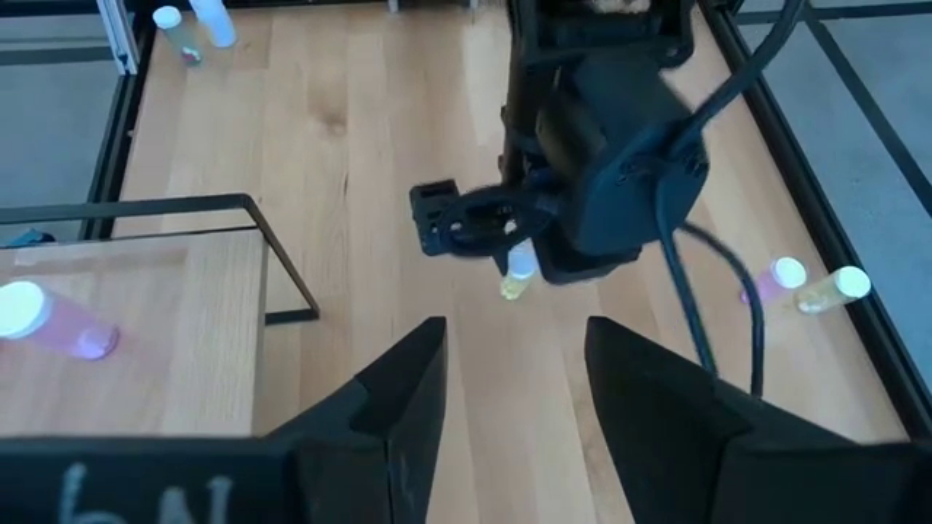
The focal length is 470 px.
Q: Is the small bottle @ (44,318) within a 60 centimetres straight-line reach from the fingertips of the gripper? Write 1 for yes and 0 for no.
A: 1
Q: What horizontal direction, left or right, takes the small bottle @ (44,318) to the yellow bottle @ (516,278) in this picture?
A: Right.
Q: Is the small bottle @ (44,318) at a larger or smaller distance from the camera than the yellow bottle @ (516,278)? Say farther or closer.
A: Closer.
